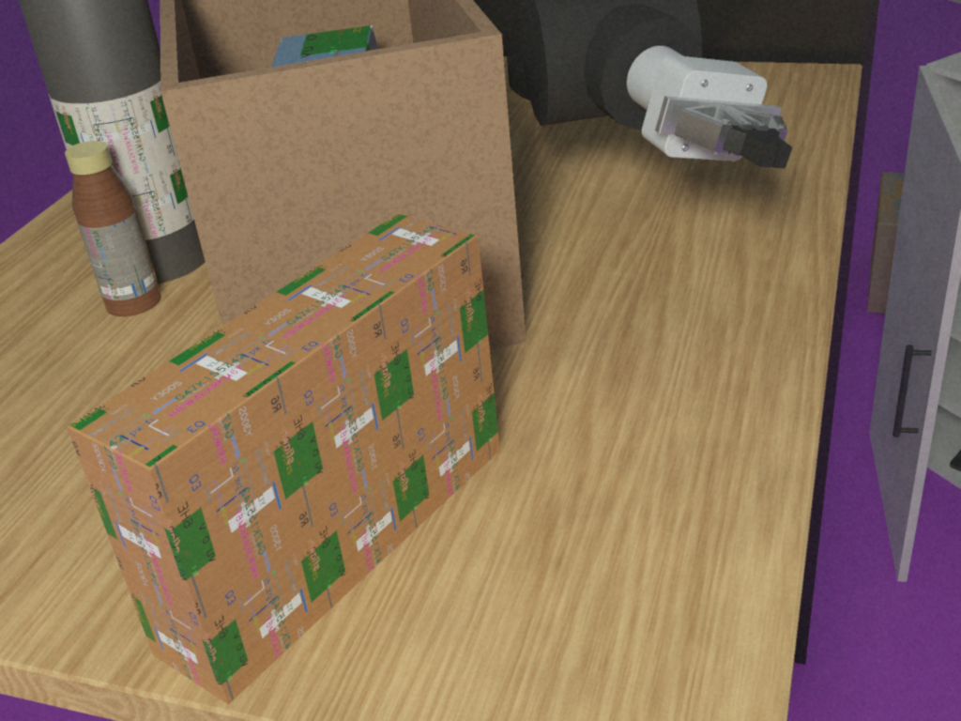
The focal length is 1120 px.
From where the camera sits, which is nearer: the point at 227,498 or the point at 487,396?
the point at 227,498

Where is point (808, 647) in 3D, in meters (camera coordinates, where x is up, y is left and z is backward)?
(-0.443, -0.507, -1.731)

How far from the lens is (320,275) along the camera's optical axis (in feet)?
1.915

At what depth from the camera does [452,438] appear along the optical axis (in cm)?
64.3

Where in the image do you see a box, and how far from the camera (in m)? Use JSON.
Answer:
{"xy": [295, 449], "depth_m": 0.533}

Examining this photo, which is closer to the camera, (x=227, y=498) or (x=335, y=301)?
(x=227, y=498)

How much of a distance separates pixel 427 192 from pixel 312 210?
0.240 feet

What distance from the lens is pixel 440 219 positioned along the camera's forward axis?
0.720 meters

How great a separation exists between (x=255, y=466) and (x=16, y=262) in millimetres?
550

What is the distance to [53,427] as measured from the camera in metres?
0.754

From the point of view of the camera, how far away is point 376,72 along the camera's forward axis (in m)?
0.658

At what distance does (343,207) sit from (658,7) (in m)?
0.271

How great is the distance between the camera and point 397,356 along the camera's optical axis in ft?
1.896

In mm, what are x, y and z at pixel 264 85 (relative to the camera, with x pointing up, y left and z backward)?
(159, 125, -647)

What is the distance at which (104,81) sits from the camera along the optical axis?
810mm

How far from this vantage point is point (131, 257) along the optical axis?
0.844 metres

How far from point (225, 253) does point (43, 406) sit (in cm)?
19.1

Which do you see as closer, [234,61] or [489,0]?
[234,61]
